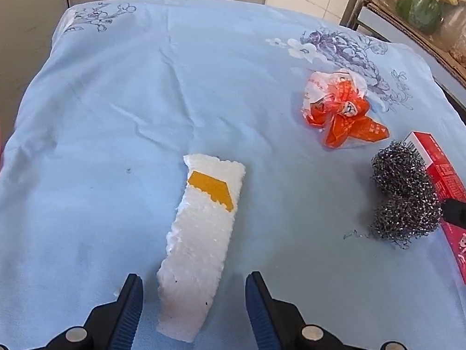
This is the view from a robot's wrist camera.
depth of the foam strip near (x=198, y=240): 130 mm
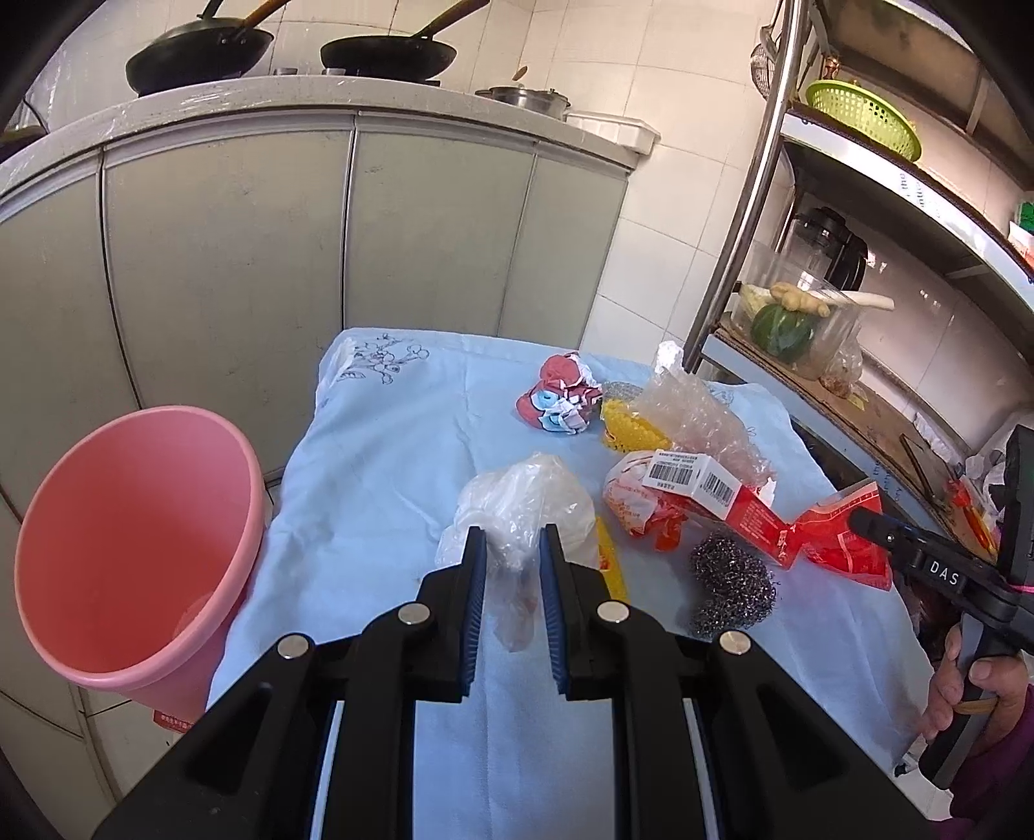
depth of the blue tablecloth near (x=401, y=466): 255 mm
